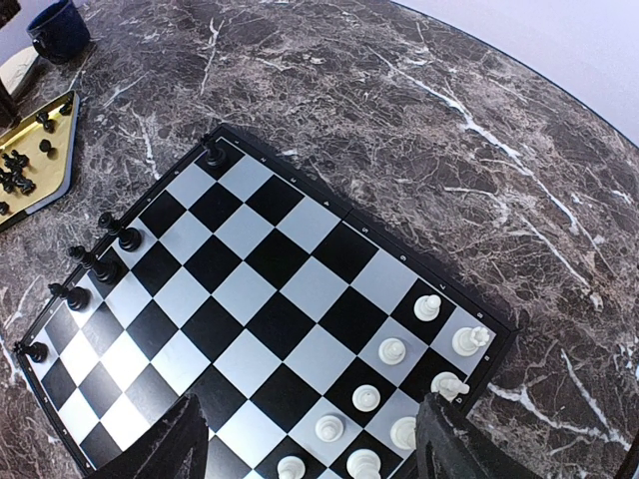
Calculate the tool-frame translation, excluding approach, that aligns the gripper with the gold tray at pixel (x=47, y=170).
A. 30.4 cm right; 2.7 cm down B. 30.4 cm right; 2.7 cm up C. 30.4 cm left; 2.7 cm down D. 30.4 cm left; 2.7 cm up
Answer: D
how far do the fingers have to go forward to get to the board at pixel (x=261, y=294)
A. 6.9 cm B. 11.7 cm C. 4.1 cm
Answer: B
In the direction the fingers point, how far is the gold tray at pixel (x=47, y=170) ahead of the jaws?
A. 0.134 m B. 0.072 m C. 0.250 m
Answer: C
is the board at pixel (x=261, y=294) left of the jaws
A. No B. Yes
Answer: B
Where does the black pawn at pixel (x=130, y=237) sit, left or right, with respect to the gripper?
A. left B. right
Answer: A
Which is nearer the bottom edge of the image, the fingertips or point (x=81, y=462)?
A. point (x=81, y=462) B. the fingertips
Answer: A
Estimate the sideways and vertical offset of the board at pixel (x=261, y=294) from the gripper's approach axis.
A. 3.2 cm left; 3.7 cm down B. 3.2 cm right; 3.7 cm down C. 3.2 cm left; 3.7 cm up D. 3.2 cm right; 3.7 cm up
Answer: A
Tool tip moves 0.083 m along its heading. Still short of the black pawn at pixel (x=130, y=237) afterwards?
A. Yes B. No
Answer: A
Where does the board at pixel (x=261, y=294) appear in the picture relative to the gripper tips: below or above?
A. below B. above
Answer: B
